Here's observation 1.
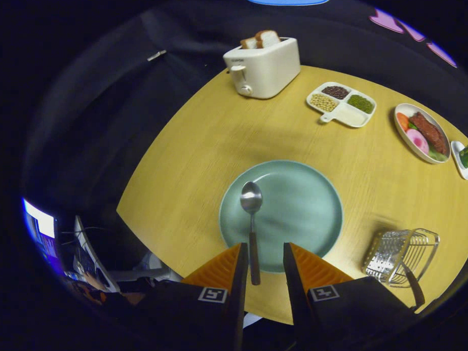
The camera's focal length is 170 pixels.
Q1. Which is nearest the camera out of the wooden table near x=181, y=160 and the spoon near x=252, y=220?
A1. the spoon

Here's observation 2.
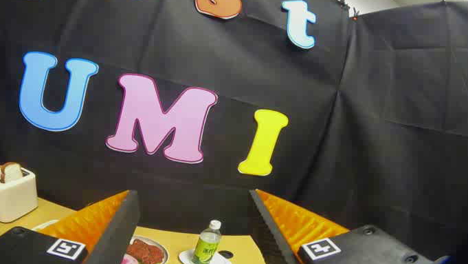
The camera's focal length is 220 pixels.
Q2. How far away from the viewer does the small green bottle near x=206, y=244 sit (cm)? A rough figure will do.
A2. about 54 cm

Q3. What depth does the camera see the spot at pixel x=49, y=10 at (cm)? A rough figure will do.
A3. about 53 cm

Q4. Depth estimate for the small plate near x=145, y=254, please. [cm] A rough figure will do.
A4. about 53 cm

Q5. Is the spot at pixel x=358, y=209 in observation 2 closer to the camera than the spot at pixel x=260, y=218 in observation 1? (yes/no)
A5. no

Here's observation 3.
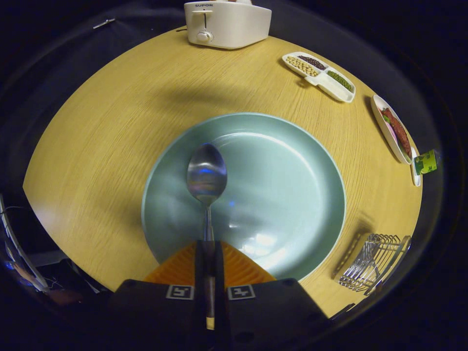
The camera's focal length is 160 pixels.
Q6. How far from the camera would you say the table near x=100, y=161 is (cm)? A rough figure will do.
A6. about 16 cm

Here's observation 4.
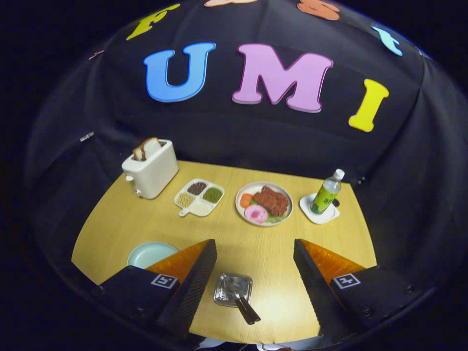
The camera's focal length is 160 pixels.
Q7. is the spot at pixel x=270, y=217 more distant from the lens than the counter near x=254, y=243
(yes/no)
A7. yes

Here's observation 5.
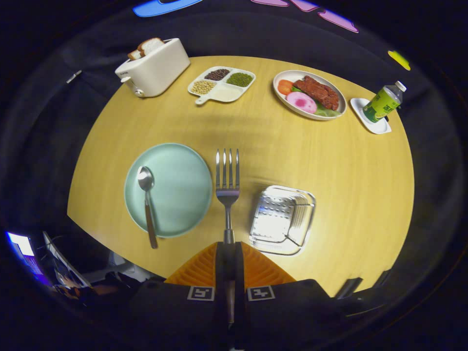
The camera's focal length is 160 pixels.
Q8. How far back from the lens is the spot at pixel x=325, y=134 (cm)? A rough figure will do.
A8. about 32 cm

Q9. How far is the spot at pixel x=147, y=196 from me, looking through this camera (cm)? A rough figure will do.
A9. about 31 cm

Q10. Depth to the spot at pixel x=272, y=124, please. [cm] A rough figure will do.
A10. about 34 cm

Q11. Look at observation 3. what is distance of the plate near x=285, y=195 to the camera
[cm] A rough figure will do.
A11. about 17 cm

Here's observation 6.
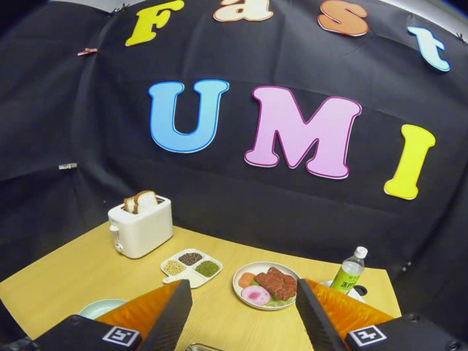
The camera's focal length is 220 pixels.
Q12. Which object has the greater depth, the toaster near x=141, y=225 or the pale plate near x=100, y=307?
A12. the toaster

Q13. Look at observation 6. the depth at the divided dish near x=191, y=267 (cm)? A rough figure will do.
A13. about 59 cm

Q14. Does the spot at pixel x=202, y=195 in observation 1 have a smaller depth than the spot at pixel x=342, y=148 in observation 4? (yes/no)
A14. yes

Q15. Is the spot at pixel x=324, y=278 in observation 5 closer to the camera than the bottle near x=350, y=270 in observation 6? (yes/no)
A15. yes

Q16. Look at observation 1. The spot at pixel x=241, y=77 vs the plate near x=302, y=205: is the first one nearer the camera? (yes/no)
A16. no

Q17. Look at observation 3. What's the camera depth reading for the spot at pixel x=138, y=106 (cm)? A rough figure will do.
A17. about 18 cm

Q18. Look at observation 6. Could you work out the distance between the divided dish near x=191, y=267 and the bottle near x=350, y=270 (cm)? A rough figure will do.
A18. about 45 cm

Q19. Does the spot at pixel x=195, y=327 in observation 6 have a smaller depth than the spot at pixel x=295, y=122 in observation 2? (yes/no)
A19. yes

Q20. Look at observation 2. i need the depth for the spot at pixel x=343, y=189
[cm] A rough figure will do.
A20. about 94 cm

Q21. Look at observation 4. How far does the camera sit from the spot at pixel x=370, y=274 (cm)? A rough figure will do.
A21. about 5 cm

